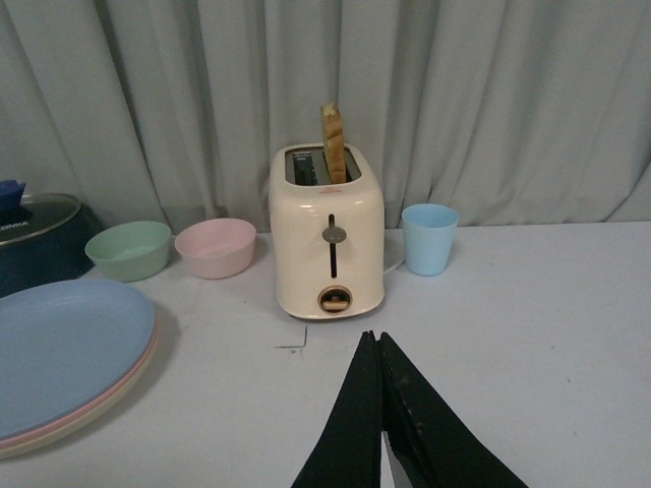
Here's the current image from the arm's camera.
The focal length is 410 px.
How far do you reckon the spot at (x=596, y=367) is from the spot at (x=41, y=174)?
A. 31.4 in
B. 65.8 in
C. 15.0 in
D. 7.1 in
A

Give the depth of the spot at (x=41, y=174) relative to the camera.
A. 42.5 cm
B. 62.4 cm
B

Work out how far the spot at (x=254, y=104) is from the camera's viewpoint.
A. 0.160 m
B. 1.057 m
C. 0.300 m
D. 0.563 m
D

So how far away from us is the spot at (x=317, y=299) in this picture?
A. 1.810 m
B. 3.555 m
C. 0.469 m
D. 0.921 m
C

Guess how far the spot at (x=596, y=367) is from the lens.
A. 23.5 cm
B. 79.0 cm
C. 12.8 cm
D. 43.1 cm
D

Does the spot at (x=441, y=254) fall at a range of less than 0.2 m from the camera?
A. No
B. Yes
A

